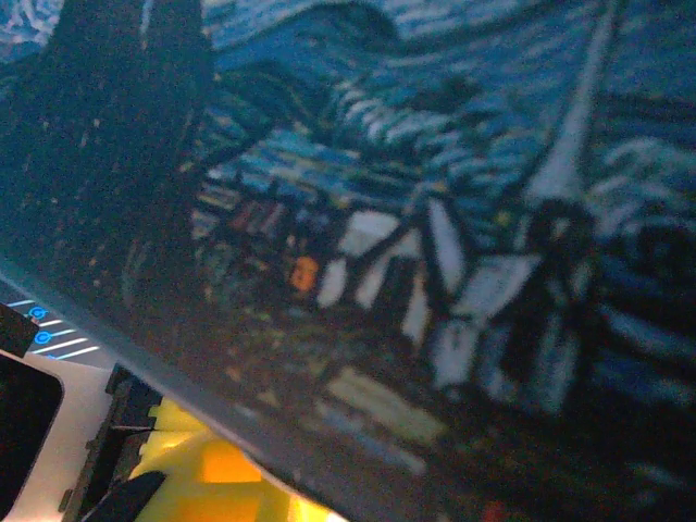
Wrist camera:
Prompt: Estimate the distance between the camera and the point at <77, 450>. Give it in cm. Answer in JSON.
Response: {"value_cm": 13.6}

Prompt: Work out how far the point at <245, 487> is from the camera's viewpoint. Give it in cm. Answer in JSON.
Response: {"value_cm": 6.0}

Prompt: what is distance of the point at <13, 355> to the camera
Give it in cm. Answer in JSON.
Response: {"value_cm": 12.1}

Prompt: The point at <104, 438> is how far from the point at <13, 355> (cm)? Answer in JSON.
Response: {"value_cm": 3.8}

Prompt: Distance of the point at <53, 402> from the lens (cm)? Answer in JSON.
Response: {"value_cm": 12.9}

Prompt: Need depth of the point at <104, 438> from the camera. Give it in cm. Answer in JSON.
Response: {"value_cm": 13.6}

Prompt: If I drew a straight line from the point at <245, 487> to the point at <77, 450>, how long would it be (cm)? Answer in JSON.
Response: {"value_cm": 11.0}

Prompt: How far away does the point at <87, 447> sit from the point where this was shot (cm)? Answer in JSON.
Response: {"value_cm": 13.9}

